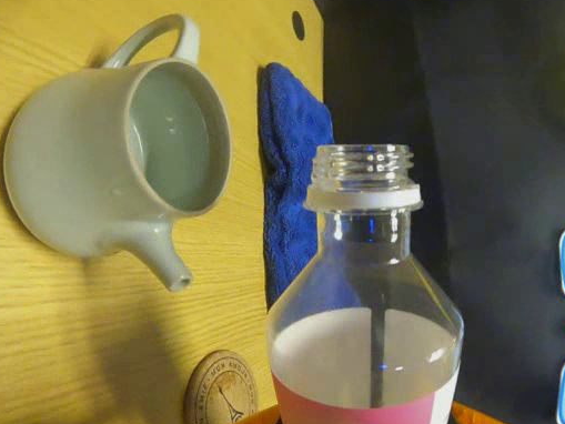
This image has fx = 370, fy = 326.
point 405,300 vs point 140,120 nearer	Point 405,300.
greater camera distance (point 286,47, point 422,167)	Point 422,167.
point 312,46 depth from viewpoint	599 mm.
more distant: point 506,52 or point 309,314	Point 506,52.
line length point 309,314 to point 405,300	25 mm.
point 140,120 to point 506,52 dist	648 mm.
